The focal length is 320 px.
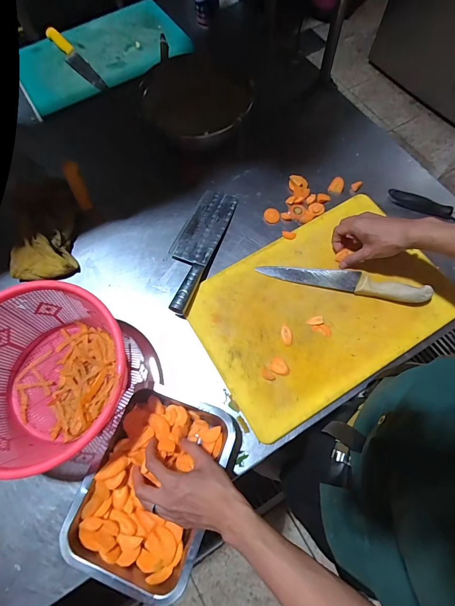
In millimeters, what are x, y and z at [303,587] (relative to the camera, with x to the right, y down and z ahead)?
(76, 285, 319)

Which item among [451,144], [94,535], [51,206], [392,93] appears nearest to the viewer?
[94,535]

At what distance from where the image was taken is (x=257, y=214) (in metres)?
0.669

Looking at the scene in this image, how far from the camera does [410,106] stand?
1.967 metres

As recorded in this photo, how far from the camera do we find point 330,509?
1.293ft

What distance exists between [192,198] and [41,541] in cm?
64.8

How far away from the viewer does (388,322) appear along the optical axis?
56.6 centimetres

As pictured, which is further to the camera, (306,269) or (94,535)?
(306,269)

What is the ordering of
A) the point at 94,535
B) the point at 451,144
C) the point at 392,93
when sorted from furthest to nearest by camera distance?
1. the point at 392,93
2. the point at 451,144
3. the point at 94,535

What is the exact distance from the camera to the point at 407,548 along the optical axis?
0.249 metres

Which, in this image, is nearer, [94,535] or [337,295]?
[94,535]

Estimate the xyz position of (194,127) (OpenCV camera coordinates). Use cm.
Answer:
(-7.7, -40.7, 73.8)

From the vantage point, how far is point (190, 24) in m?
0.885

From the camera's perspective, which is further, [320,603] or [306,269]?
[306,269]

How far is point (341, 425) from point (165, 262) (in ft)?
1.381

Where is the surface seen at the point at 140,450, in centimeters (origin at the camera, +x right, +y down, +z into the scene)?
(-13.2, 22.5, 48.4)

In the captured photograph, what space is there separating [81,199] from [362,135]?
2.088 feet

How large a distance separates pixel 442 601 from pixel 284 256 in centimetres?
50.2

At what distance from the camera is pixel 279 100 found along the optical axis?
0.852 metres

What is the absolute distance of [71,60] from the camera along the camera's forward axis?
32.47 inches

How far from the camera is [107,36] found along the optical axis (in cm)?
85.8

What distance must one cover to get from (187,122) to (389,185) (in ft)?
1.562

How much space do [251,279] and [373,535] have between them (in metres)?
0.409
